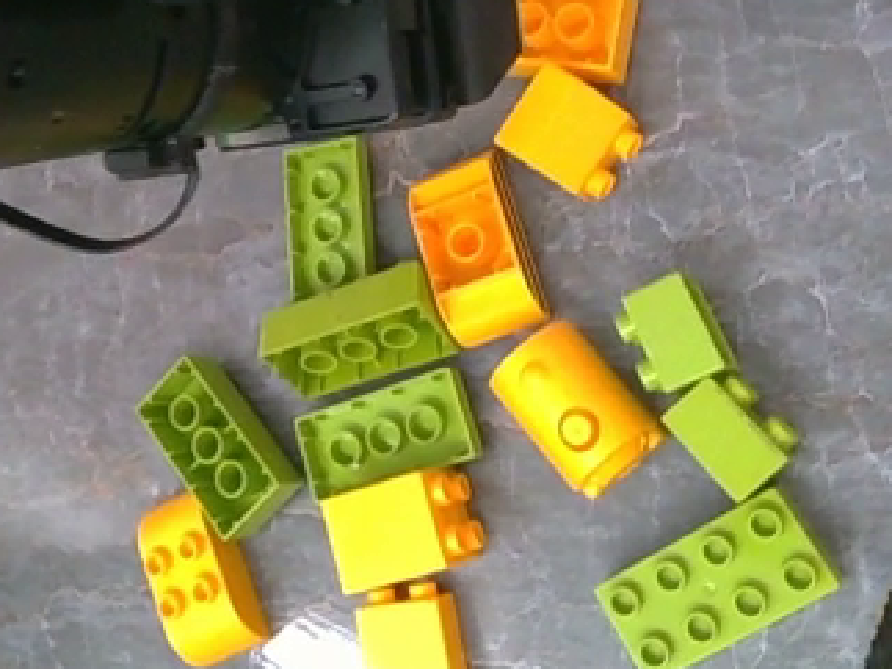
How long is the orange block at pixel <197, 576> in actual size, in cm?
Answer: Approximately 6.0 cm.
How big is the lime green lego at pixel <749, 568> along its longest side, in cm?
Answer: Approximately 6.3 cm.
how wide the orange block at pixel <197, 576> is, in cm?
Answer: Approximately 3.6 cm.
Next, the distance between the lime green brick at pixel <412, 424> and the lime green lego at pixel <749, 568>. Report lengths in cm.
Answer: Approximately 11.8 cm.
